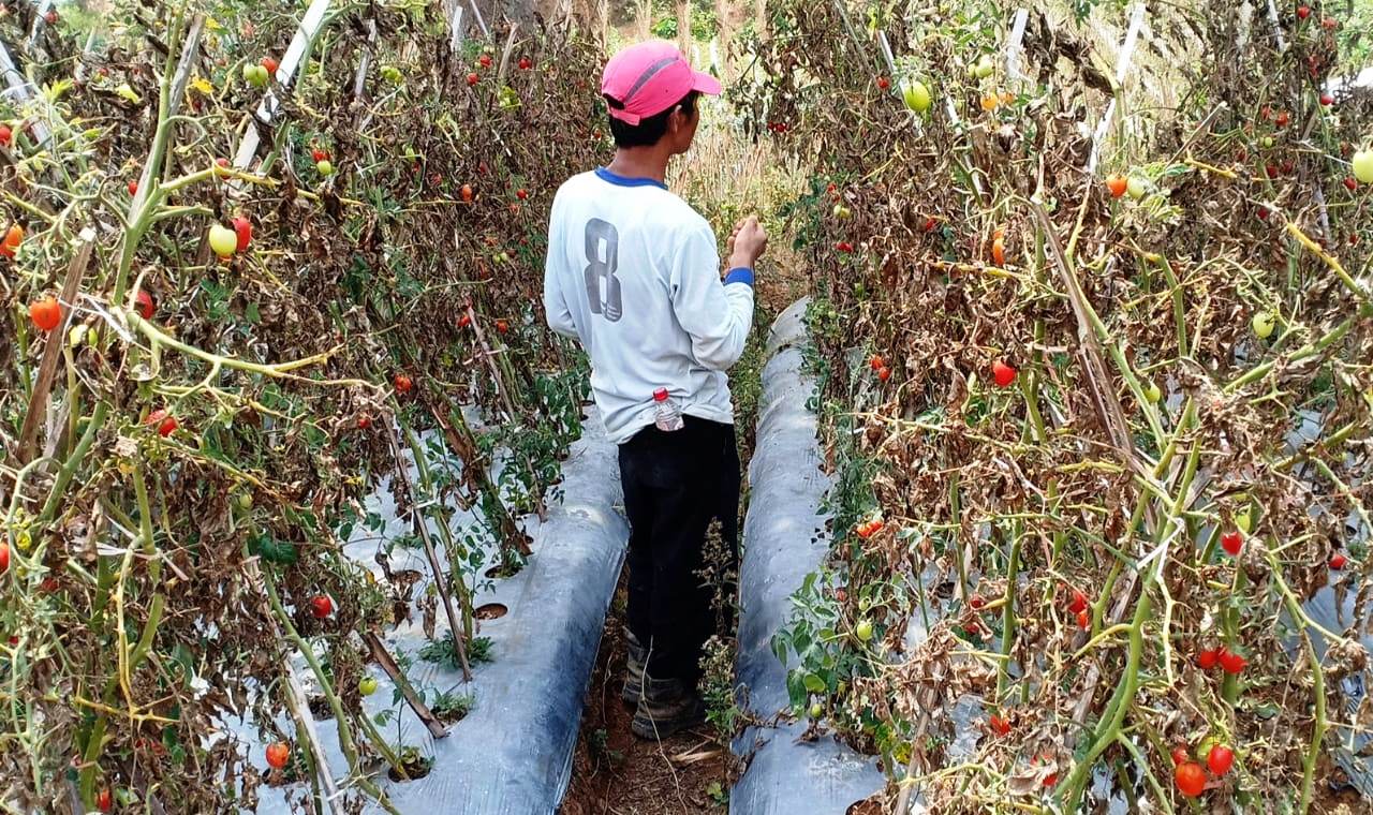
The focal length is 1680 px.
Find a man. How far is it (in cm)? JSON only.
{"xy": [653, 349], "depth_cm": 389.4}
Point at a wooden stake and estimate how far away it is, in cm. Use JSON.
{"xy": [403, 685], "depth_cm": 371.2}
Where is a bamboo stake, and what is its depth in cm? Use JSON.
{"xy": [430, 554], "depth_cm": 393.7}
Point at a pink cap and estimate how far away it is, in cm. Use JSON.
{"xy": [651, 79], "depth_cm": 373.5}
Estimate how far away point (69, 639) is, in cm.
258.7
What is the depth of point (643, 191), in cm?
378.9
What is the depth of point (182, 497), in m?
2.731
